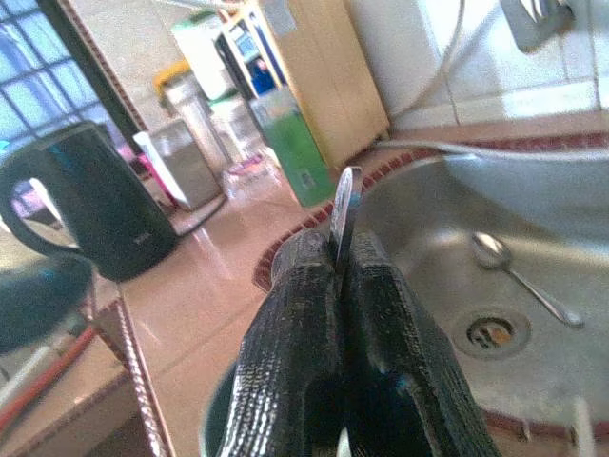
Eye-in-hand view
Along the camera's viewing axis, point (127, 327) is 50.5 cm out.
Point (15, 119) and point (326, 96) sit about 91.9 cm from each other.
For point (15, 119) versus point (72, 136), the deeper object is point (15, 119).
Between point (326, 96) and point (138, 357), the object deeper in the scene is point (326, 96).
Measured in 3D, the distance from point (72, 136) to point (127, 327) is 30.8 cm.
